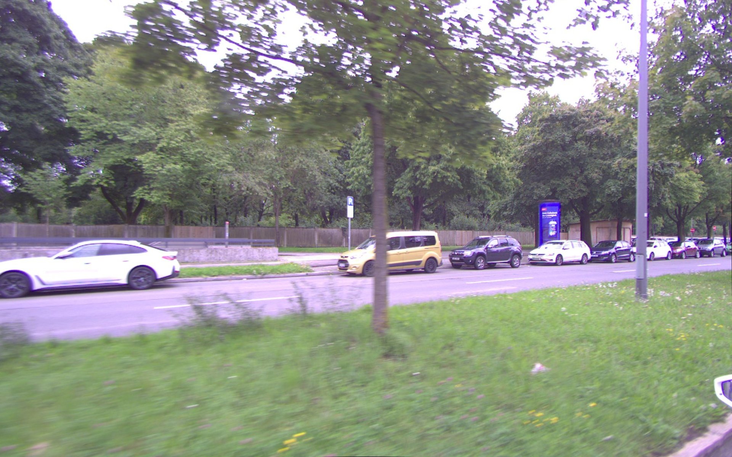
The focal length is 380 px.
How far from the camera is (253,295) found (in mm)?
8889

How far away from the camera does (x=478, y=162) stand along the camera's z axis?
481 cm

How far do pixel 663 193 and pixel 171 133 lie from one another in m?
35.0

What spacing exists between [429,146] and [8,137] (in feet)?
125

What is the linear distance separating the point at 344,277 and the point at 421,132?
29.7 feet

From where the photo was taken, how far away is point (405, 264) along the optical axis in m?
16.0

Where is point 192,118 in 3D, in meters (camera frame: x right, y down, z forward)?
(-1.84, -1.13, 3.90)

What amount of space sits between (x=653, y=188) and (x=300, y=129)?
31.3 meters

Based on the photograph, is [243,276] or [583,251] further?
[583,251]

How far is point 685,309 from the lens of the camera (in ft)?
19.9

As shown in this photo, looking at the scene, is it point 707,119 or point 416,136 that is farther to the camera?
point 707,119

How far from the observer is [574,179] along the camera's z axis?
28.1m

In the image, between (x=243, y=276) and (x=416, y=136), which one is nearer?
(x=416, y=136)

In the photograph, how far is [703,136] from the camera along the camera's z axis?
31.5 ft

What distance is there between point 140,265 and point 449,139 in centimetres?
1043

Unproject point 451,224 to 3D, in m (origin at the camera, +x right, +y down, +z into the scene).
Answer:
(10.64, -0.79, 48.01)

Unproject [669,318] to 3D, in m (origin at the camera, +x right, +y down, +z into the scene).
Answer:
(4.37, 1.21, 5.45)

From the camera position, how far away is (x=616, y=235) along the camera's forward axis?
46268 mm

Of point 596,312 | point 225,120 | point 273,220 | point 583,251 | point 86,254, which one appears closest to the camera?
point 225,120

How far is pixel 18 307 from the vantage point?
739 cm

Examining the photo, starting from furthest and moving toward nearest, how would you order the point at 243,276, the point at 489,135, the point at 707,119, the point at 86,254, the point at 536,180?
the point at 536,180 > the point at 243,276 > the point at 86,254 > the point at 707,119 > the point at 489,135

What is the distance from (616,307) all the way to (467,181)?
1972 centimetres

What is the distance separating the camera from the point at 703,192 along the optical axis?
119ft
